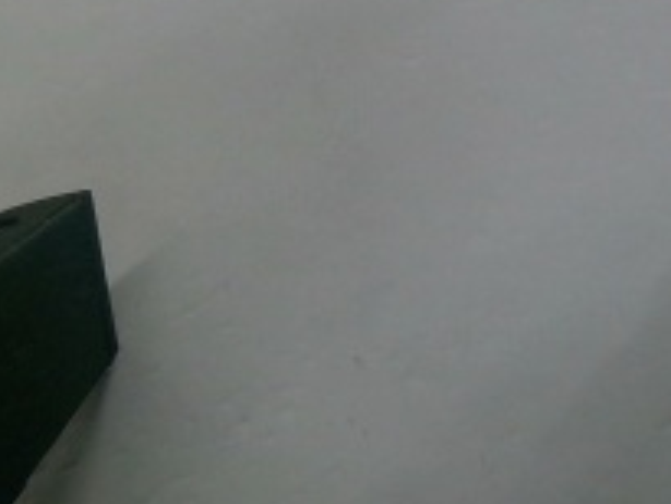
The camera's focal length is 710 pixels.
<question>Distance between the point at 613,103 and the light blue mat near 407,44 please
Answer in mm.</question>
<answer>That's roughly 35 millimeters.</answer>
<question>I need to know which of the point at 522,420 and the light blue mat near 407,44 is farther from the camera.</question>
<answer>The light blue mat near 407,44 is farther.</answer>
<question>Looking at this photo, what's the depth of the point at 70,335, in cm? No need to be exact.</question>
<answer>It's roughly 8 centimeters from the lens.</answer>
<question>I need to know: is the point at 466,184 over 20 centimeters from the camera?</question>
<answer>no</answer>
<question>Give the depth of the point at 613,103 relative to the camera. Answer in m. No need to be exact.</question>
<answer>Roughly 0.11 meters from the viewpoint.</answer>
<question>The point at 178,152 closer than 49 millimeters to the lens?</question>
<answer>no</answer>
